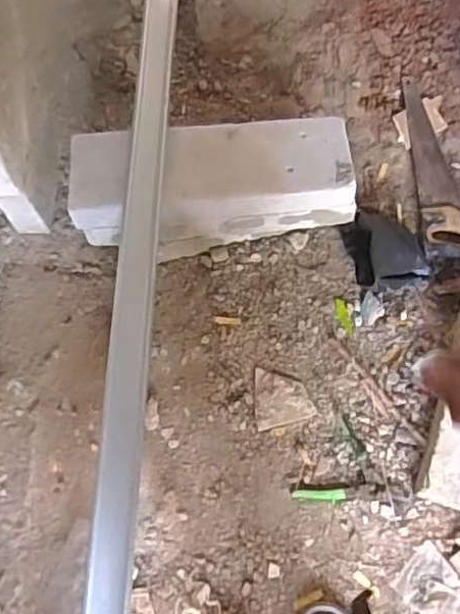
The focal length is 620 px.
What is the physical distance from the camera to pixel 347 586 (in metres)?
1.189

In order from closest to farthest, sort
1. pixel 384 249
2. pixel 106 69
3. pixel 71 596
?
pixel 71 596 < pixel 384 249 < pixel 106 69

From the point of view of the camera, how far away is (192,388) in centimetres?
134.0

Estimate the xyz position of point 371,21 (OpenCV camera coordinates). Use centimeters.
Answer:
(37.6, -75.5, 159.2)

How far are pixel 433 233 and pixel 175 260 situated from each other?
0.605m

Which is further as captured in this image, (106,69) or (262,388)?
(106,69)

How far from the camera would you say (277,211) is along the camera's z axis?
131.8 centimetres

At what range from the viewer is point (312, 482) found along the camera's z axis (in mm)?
1260

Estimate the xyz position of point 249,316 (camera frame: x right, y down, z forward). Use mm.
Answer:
(45, 22, 1392)

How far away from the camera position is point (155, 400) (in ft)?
4.343

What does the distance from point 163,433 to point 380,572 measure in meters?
0.510

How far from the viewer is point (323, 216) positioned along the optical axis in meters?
1.351

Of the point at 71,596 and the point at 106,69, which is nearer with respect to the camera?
the point at 71,596

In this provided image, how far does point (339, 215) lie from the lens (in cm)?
134.0

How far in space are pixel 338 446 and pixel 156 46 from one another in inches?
37.33

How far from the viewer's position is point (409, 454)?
1259 millimetres

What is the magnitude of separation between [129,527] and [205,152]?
742mm

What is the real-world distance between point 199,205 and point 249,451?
1.718 feet

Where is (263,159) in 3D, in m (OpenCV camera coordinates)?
(0.071, -0.310, 1.287)

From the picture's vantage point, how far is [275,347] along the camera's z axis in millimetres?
1358

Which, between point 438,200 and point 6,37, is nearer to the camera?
point 6,37

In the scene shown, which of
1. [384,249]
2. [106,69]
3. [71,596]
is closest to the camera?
[71,596]

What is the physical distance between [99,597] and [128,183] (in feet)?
2.559
